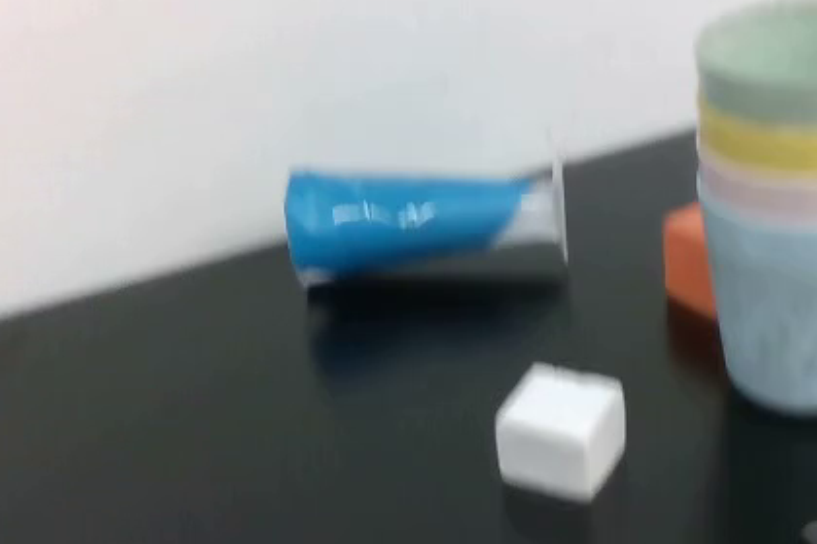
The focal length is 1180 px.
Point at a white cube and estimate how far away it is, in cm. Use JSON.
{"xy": [565, 416], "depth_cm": 41.8}
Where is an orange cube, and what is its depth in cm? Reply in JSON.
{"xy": [685, 255], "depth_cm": 51.5}
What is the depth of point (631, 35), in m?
0.68
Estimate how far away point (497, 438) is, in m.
0.43
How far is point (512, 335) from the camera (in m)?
0.53
